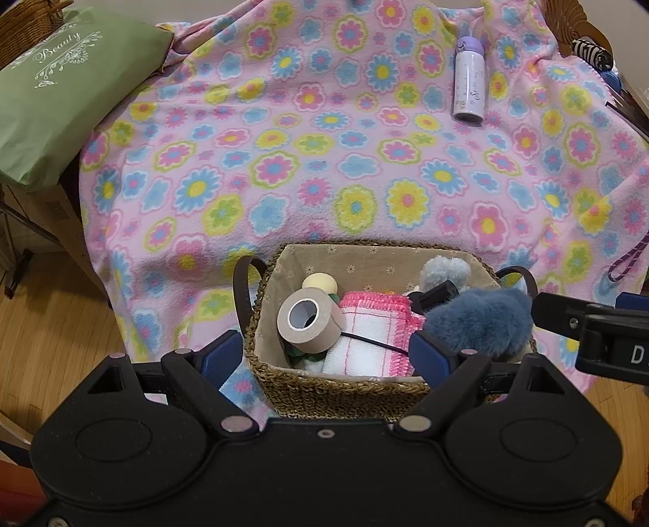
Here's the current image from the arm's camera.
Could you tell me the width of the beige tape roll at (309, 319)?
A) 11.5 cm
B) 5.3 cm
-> B
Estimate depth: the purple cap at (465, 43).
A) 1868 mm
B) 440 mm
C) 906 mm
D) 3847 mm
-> B
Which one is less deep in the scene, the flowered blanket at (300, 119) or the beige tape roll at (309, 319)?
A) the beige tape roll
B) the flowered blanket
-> A
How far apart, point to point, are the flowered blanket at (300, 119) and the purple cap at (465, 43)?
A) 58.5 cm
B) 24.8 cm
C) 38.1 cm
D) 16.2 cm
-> C
